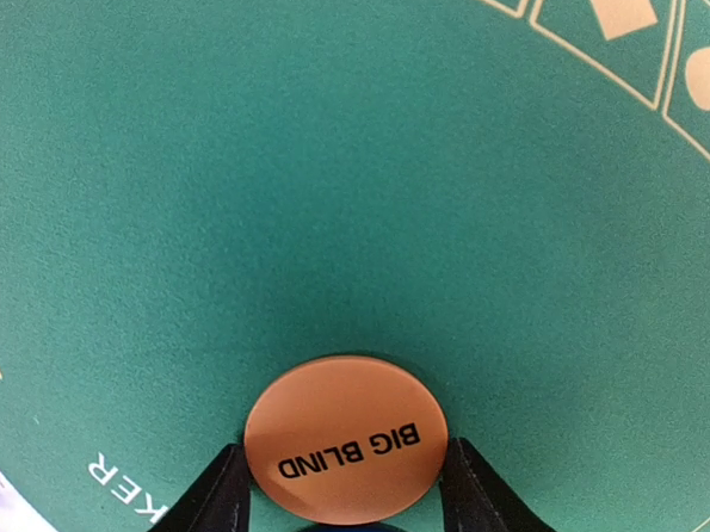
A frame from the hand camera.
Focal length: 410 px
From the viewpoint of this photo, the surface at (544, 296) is 9.1 centimetres away.
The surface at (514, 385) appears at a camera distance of 9.4 centimetres.
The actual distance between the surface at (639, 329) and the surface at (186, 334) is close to 11.7 centimetres.
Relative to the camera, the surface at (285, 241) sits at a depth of 8.7 centimetres.
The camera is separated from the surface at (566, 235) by 8.9 centimetres.
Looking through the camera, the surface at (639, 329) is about 9.4 centimetres away.
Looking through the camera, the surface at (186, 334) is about 8.9 centimetres away.
